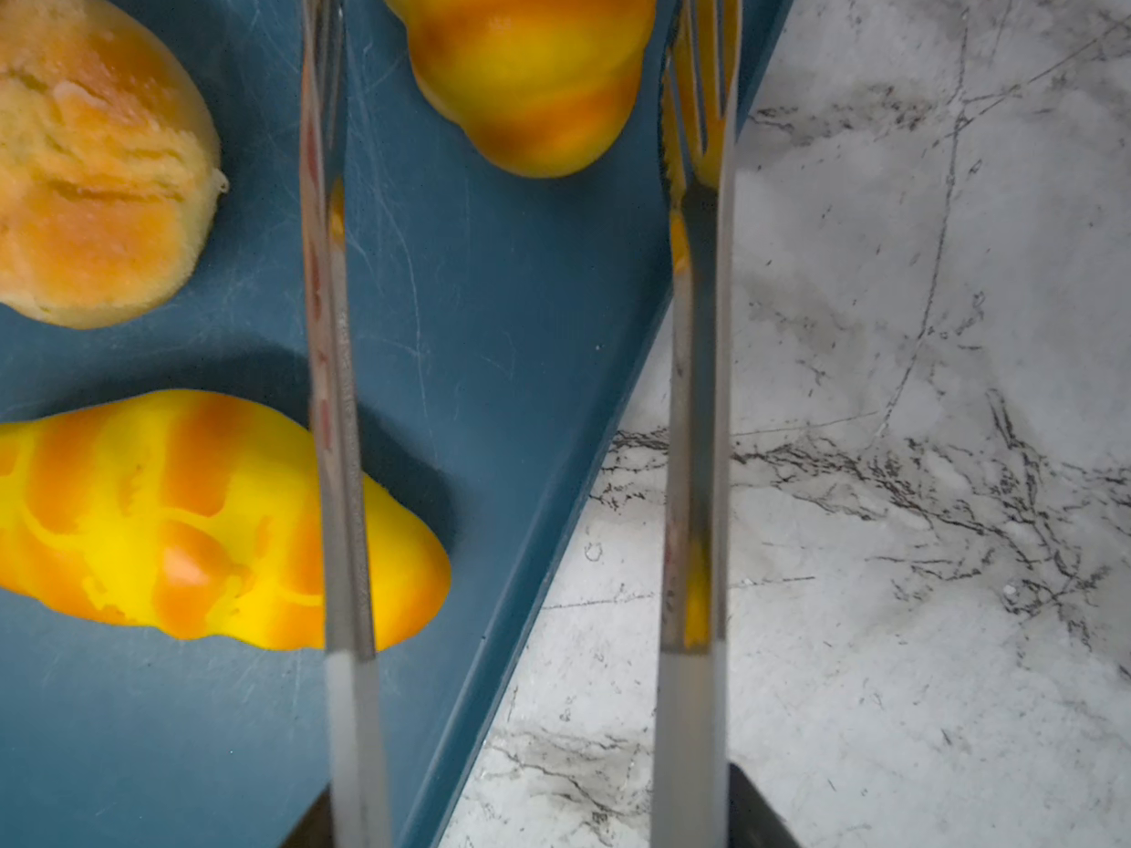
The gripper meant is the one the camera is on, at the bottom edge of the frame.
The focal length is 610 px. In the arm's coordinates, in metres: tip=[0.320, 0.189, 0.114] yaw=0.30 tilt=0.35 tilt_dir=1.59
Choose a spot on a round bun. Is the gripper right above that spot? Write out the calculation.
Round bun: pixel (58, 157)
Going straight down, the gripper lands at: (504, 595)
Error right in the picture ~ -0.096 m
Error up in the picture ~ 0.104 m
Picture right, in the arm's axes = (cos(yaw), sin(yaw)) = (cos(0.30), sin(0.30)) = (0.955, 0.296)
Picture up, in the arm's axes = (-sin(yaw), cos(yaw)) = (-0.296, 0.955)
Move = error right * picture right + error up * picture up = -0.096 * (0.955, 0.296) + 0.104 * (-0.296, 0.955) = (-0.122, 0.071) m
Target = tip + move = (0.320, 0.189) + (-0.122, 0.071) = (0.198, 0.260) m
Length of the move = sqrt((-0.122)**2 + 0.071**2) = 0.141 m
Lined up (within 0.02 m)? 0.141 >= 0.02, so no
